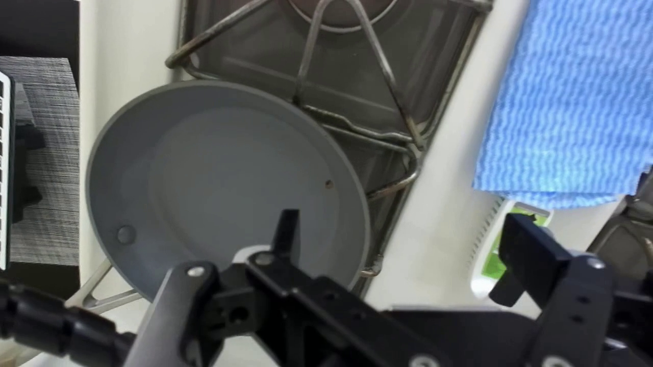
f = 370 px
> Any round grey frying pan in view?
Yes
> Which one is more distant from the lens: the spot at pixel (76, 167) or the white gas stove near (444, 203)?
The spot at pixel (76, 167)
